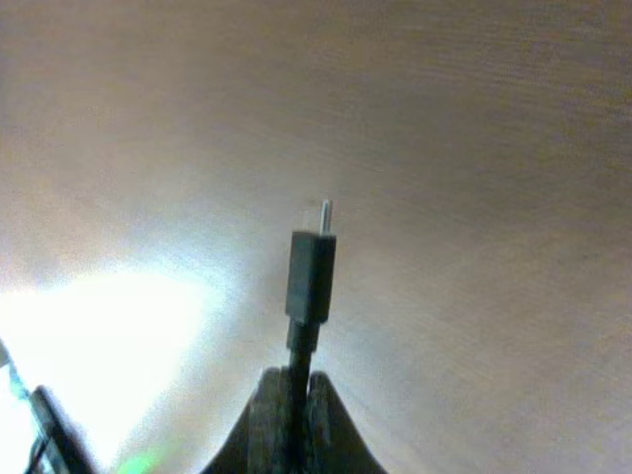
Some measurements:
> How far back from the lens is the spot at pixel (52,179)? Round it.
Roughly 15 in.
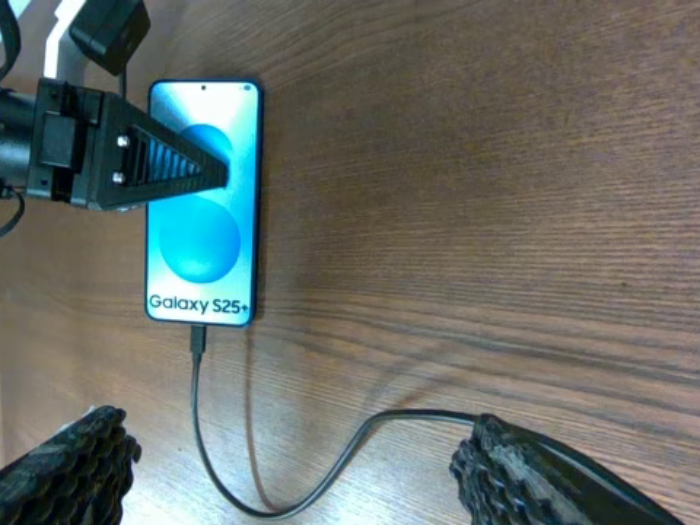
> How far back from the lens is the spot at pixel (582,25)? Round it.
Roughly 7 in.
